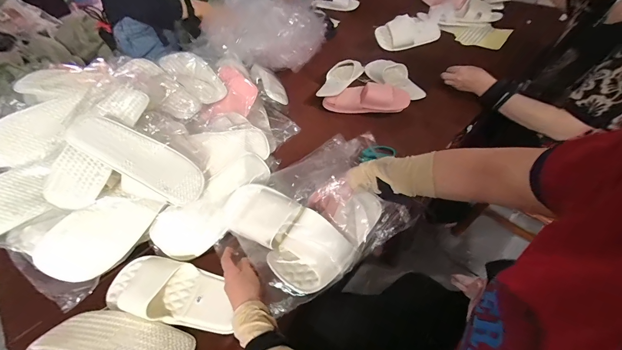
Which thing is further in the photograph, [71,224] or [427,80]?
[427,80]

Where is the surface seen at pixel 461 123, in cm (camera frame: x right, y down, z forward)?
(45.1, -15.5, 84.6)

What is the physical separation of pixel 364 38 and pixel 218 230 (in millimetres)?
948

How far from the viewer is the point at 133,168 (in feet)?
1.629

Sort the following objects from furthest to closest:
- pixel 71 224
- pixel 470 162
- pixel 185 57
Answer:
pixel 185 57, pixel 71 224, pixel 470 162

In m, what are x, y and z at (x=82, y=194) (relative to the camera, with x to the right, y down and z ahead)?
(-0.387, 0.033, 0.479)

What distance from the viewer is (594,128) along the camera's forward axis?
28.20 inches

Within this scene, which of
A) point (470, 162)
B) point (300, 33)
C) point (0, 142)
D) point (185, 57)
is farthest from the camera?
point (300, 33)

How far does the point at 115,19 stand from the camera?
40.66 inches

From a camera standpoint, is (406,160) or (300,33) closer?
(406,160)

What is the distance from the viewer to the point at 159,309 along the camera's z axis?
502 mm

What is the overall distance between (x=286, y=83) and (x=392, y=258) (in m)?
0.928

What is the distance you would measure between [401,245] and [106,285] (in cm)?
117.0

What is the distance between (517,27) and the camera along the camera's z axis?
43.08 inches

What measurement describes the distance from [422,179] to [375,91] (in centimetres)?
40.2

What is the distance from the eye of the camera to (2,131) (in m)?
0.539

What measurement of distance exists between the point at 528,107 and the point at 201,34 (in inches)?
43.57

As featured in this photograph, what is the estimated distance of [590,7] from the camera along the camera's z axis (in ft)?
2.737

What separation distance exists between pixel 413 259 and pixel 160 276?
3.770 ft

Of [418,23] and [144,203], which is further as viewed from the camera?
[418,23]

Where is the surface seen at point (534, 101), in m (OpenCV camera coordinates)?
(0.595, -0.195, 0.755)

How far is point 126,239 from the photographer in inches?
20.34

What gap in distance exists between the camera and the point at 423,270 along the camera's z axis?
1325mm
